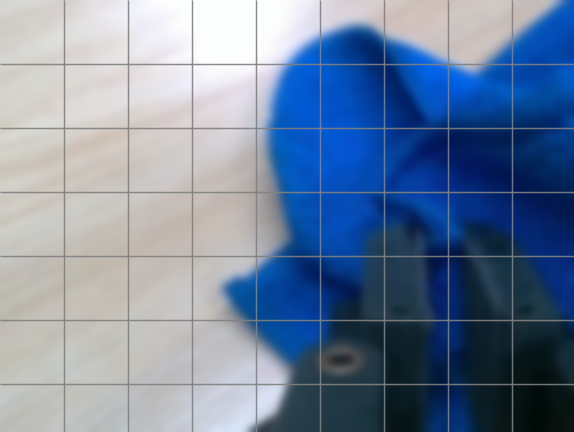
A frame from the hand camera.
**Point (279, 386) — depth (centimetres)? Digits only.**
11.3

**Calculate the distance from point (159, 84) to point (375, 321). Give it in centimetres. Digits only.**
11.2

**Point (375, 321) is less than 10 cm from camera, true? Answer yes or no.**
yes

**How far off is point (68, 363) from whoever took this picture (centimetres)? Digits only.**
11.8

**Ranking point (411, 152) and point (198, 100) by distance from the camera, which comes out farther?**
point (198, 100)

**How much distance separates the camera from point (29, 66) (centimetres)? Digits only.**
16.7

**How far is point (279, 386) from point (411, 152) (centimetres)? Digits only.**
5.4

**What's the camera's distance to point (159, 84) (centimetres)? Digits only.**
16.3

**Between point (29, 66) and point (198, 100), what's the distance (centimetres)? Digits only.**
4.7

